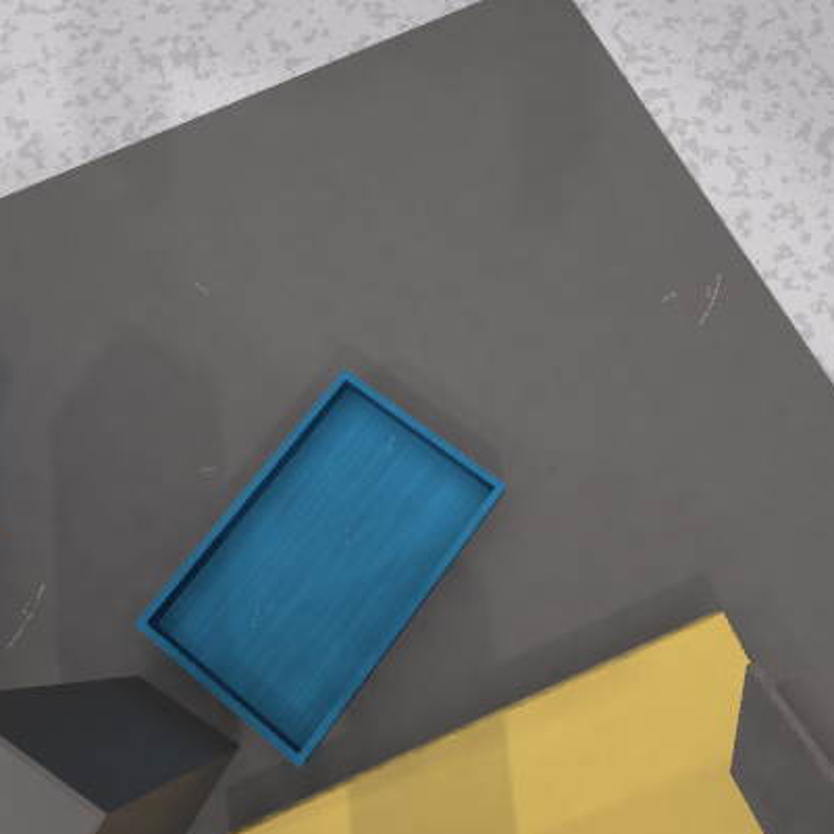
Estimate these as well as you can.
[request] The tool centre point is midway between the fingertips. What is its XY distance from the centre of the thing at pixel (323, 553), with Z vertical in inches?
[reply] 1.4 in
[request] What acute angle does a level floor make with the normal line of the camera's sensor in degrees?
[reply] 73 degrees
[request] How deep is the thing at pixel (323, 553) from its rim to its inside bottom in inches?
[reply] 0.3 in
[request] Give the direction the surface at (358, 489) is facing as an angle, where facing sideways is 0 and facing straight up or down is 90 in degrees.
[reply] 90 degrees
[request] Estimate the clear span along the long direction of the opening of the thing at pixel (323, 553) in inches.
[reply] 3.3 in
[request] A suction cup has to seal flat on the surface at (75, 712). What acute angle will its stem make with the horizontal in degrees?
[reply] 0 degrees
